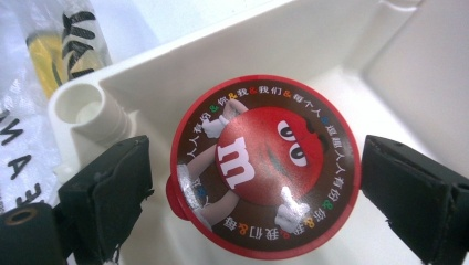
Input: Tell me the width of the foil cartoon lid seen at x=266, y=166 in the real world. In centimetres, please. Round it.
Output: 6 cm.
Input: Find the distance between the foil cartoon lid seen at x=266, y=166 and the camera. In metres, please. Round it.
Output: 0.08 m.
